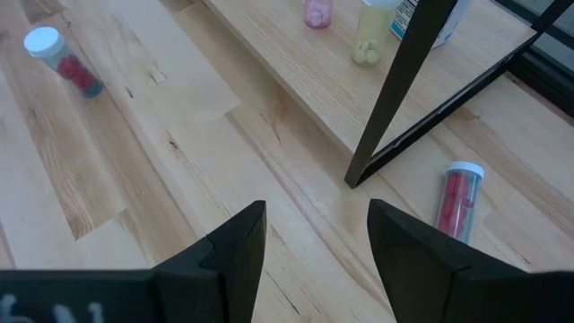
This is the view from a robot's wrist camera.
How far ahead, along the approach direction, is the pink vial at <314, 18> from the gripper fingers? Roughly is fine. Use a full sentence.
Along the gripper's pointing direction, the pink vial at <314, 18> lies ahead of the fingertips by 174 mm.
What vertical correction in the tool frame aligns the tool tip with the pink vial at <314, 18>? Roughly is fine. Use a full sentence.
Aligning the fingers with the pink vial at <314, 18>, as seen in the wrist camera, takes a vertical move of 84 mm up.
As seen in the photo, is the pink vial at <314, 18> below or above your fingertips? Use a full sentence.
The pink vial at <314, 18> appears above the fingertips in the photo.
